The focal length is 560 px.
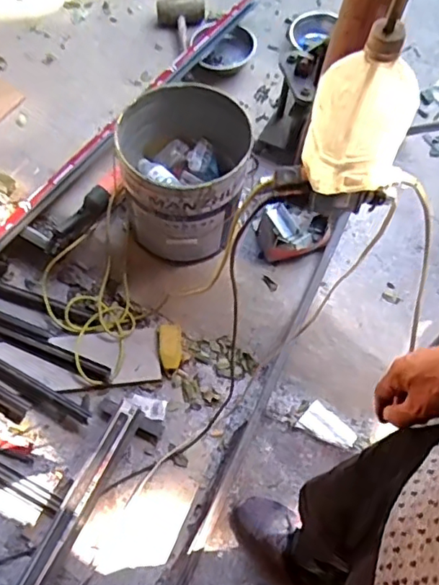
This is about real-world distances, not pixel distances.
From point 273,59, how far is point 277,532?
4.074 ft

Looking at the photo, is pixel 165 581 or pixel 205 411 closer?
pixel 165 581

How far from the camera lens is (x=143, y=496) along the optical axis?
4.043ft

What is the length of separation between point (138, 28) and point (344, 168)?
1.244 metres

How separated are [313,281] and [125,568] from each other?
0.773m

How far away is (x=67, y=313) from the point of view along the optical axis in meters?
1.336

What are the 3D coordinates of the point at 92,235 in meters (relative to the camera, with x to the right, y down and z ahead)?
(-0.311, -0.138, 1.368)

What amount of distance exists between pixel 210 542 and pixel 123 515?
0.194 metres

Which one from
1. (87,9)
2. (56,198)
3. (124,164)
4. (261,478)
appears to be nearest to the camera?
(124,164)

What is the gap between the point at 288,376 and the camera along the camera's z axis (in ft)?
4.362

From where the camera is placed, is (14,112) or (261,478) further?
(14,112)

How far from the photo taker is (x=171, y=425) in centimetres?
128.8

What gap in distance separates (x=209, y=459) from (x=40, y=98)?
3.449 feet

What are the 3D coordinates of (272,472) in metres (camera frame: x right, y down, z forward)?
(0.116, 0.399, 1.256)

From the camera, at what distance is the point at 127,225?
1355 millimetres

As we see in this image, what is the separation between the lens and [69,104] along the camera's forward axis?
151.9 centimetres

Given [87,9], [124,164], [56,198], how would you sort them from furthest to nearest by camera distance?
[87,9] → [56,198] → [124,164]

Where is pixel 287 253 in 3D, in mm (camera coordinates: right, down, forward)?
(163, -94, 1354)

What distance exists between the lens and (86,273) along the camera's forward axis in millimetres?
1379

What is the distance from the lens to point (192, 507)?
1234mm

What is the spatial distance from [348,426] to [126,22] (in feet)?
4.151

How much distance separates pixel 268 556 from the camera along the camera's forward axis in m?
1.195
